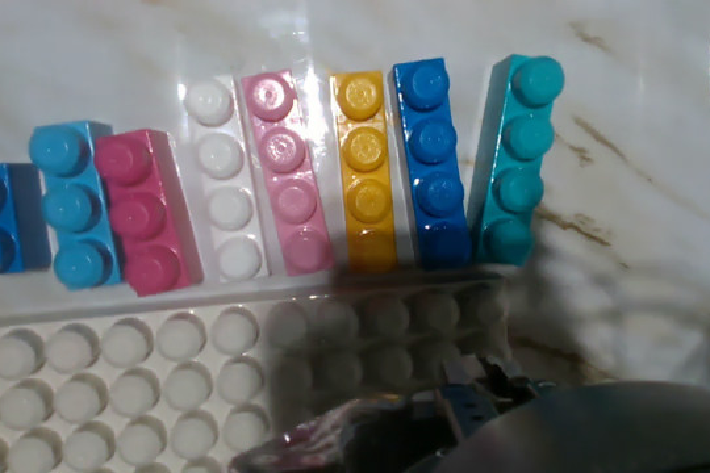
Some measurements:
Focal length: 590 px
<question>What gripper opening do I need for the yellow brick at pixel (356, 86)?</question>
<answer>2.9 cm</answer>
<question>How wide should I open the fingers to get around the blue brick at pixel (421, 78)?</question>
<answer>3.1 cm</answer>
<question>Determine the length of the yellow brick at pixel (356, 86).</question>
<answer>12.2 cm</answer>
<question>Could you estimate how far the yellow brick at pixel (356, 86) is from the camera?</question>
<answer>35.4 cm</answer>
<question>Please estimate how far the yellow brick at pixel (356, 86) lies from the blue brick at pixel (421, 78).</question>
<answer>4.0 cm</answer>
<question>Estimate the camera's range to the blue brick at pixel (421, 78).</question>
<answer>33.8 cm</answer>
